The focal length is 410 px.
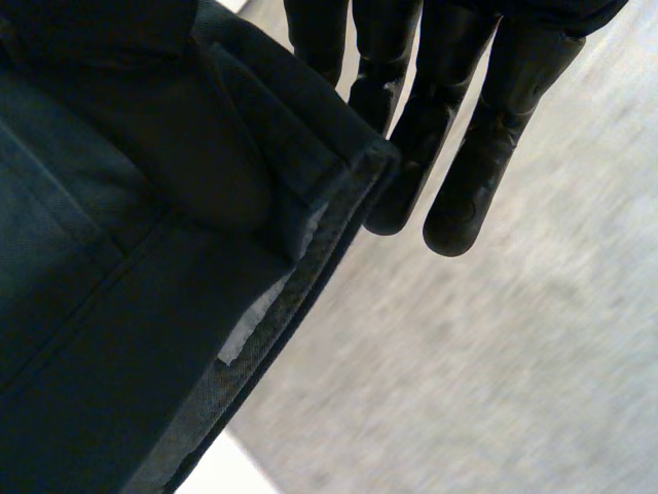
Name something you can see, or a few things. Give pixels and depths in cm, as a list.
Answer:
- grey wall (494, 360): 63.6 cm

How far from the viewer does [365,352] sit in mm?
695

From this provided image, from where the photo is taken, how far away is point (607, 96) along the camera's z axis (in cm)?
66.1

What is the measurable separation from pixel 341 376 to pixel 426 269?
0.769 ft

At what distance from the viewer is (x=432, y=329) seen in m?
0.672

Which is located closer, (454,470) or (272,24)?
(454,470)

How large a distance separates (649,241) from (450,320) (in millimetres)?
316

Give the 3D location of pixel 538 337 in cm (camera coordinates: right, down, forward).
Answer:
(33.0, 14.5, 62.4)

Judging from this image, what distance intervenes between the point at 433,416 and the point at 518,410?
12.8 cm

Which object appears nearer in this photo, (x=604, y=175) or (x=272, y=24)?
(x=604, y=175)

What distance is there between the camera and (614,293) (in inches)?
23.79

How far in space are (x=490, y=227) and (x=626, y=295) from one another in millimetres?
216

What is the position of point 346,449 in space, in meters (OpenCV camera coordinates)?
(0.036, 0.343, 0.673)

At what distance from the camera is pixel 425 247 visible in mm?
702

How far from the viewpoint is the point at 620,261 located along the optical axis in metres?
0.610

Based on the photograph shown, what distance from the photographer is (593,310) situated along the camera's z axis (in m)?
0.608

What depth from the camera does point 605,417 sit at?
57.8 centimetres
